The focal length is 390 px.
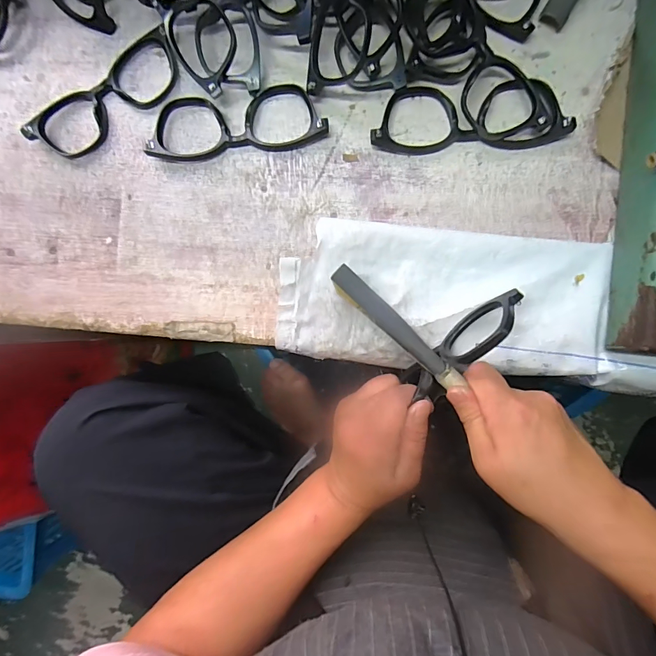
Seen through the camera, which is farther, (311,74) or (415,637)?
(311,74)

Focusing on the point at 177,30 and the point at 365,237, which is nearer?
the point at 365,237

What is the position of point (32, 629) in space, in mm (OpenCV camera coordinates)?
(-904, 923, 1185)

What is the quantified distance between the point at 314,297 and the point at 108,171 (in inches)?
7.84

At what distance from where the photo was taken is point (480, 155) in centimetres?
29.0

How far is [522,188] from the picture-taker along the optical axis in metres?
0.29

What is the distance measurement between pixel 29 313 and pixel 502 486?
0.38 m

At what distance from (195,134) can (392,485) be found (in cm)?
30.5

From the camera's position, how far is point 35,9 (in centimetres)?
32.4

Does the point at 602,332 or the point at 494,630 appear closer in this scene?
the point at 494,630

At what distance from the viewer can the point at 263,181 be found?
0.994 ft

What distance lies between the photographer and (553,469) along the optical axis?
0.736ft

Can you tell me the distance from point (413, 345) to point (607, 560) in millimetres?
160

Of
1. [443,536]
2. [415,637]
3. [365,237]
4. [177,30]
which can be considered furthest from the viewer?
[443,536]

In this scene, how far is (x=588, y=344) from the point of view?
10.92 inches

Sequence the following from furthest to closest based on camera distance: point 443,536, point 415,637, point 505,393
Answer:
1. point 443,536
2. point 505,393
3. point 415,637

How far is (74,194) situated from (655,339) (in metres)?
0.43

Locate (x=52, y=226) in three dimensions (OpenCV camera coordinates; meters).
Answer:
(-0.226, -0.083, 0.317)

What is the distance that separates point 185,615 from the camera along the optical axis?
0.26m

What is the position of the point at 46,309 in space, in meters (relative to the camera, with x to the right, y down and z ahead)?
(-0.231, -0.015, 0.318)

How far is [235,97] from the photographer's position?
0.30 metres

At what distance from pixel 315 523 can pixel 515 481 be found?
14.6 cm

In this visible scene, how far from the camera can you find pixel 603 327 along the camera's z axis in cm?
27.7
